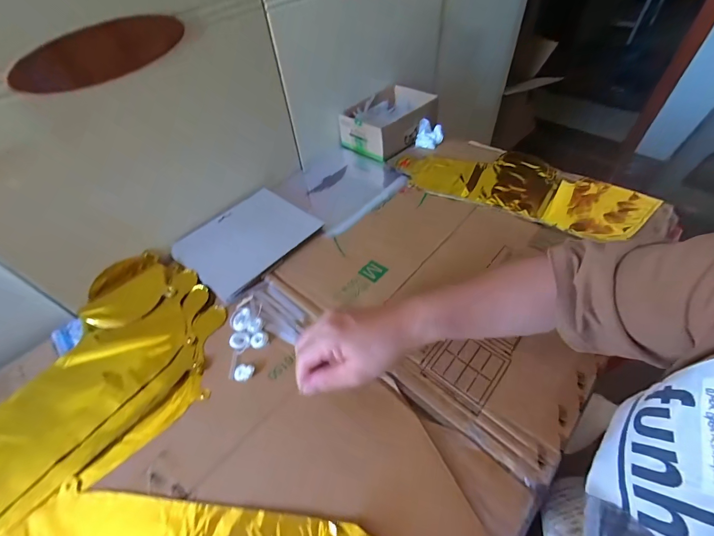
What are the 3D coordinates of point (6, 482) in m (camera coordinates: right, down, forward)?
(-0.367, 0.225, 0.341)

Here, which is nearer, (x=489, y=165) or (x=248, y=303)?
(x=248, y=303)

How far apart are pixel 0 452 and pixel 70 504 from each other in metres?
0.12

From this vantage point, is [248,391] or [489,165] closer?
[248,391]

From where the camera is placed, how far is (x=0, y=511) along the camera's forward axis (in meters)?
0.32

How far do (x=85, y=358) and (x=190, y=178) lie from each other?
14.97 inches

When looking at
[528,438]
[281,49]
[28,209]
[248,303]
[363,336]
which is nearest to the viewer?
[363,336]

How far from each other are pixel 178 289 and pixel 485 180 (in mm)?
576

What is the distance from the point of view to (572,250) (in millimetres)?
331

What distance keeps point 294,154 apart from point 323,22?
0.28 metres

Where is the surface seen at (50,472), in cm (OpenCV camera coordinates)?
(-32.2, 21.5, 34.4)

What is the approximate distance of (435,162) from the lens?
0.67 metres

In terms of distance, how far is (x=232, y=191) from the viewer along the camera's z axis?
0.71m

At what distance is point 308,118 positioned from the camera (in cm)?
102.8

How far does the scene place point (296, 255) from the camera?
51.1 centimetres

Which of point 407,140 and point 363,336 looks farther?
point 407,140

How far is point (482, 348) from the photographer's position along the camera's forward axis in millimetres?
403

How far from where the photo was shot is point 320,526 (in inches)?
11.57

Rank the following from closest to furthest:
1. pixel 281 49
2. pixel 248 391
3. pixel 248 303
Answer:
1. pixel 248 391
2. pixel 248 303
3. pixel 281 49

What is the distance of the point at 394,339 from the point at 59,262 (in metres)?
0.63

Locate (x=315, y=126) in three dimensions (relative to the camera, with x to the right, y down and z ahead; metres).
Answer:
(-0.134, -0.459, 1.060)

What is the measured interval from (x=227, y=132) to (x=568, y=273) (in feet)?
2.02

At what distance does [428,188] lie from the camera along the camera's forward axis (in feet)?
2.07
